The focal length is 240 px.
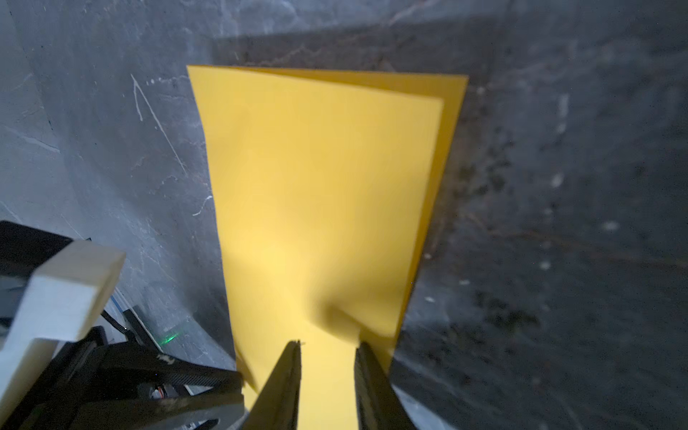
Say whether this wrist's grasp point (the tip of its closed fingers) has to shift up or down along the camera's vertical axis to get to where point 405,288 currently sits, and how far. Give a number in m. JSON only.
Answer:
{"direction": "up", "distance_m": 0.030}

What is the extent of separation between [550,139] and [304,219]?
0.068m

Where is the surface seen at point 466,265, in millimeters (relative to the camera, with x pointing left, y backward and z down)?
(-36, -63, 12)

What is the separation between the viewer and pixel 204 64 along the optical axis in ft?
0.332

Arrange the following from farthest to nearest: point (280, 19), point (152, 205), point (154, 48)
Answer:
point (152, 205)
point (154, 48)
point (280, 19)

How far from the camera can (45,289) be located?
9.0 centimetres

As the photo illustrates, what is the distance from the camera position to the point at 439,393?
0.079 metres

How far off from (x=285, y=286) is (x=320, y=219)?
0.134ft

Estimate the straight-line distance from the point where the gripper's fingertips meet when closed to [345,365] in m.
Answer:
0.013

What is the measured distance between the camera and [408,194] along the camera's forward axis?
0.209 feet

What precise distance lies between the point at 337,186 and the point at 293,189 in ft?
0.063

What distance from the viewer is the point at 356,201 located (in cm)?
7.2

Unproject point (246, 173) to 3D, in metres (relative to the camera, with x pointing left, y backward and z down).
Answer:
(0.034, -0.099, -0.016)

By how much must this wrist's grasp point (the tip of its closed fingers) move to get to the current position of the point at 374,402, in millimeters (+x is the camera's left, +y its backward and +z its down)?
(-13, 31, -4)

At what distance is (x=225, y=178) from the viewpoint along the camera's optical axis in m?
0.111

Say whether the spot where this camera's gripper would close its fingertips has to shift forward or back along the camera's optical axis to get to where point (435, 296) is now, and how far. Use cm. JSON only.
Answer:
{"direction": "back", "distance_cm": 2.4}

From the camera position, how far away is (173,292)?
0.739 ft

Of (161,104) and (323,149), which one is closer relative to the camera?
(323,149)

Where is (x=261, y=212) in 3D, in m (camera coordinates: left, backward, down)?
(0.028, -0.101, -0.001)

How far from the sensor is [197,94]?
0.347 ft

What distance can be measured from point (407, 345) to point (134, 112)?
7.93 inches

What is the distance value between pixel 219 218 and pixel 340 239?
7.9cm

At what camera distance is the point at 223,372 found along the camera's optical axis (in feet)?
0.528

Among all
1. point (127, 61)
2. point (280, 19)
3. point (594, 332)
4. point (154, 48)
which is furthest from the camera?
point (127, 61)

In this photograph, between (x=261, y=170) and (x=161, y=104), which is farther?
(x=161, y=104)

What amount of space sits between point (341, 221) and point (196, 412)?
0.458 ft

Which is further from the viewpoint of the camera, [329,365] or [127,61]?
[127,61]
